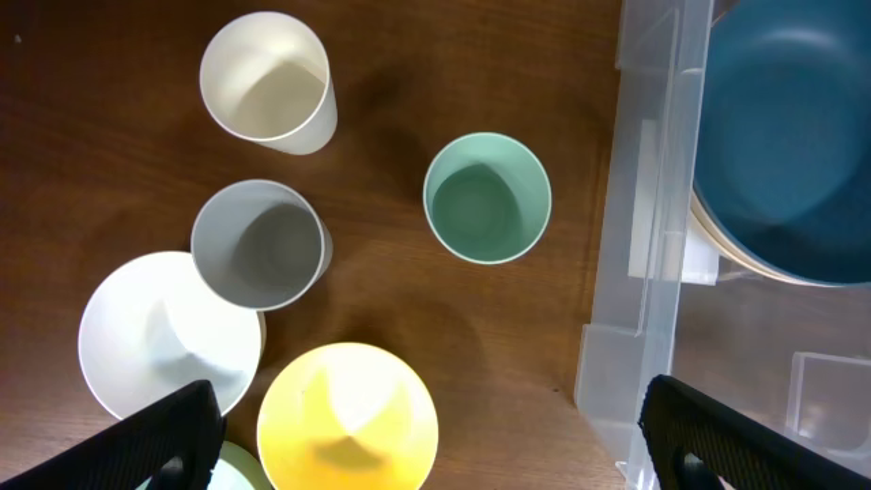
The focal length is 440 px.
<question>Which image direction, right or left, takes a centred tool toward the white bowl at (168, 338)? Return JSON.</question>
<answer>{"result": "left"}</answer>
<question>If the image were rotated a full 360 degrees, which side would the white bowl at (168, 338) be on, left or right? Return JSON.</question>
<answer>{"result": "left"}</answer>
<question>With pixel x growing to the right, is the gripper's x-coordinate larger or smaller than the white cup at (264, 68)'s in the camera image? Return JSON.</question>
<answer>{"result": "larger"}</answer>
